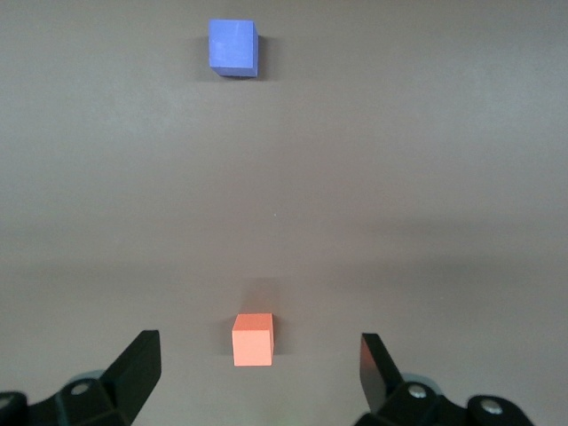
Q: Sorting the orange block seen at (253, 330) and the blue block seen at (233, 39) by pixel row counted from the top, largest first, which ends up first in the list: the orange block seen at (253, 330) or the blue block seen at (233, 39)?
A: the orange block
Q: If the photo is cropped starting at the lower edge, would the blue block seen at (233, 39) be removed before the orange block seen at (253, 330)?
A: no
